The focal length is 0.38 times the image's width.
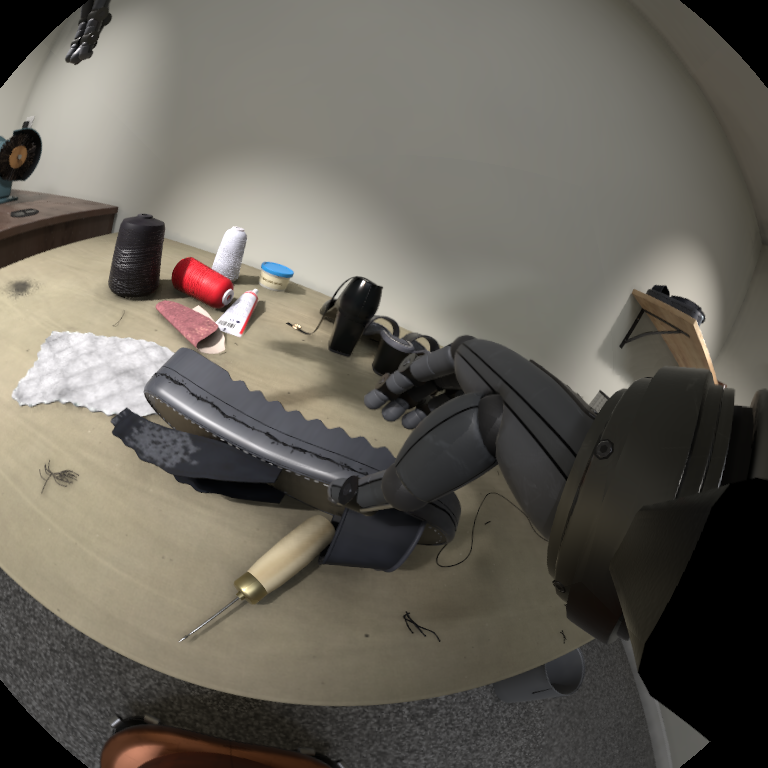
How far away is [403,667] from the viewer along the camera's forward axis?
0.434ft

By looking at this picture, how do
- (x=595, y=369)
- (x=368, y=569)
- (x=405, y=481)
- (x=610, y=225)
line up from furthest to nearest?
(x=595, y=369), (x=610, y=225), (x=368, y=569), (x=405, y=481)

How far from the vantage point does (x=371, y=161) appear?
0.560 m

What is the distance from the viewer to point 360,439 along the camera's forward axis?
17.3 cm

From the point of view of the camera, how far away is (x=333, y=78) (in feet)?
1.389

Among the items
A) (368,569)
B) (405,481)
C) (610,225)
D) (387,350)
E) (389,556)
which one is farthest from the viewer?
(610,225)

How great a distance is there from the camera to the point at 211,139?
0.469 meters

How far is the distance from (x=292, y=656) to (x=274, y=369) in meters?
0.313

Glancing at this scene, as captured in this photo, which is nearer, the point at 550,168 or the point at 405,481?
the point at 405,481

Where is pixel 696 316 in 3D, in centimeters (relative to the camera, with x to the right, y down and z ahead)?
(96.8, -20.9, 51.0)

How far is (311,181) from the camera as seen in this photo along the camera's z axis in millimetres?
576

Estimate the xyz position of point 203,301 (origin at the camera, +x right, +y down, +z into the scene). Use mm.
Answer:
(-284, -130, 387)

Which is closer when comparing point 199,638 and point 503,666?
point 199,638

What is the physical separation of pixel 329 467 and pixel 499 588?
21.8 centimetres

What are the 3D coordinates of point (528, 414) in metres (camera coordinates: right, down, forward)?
(0.036, 0.008, 0.066)

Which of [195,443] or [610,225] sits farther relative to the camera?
[610,225]

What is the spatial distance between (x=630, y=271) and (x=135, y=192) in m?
1.613

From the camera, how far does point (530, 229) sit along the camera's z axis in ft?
2.165

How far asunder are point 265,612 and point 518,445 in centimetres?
18.2

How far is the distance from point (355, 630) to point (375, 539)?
83 mm

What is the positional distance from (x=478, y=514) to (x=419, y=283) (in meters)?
0.601

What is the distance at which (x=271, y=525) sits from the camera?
0.624 ft

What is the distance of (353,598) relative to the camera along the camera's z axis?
0.555ft
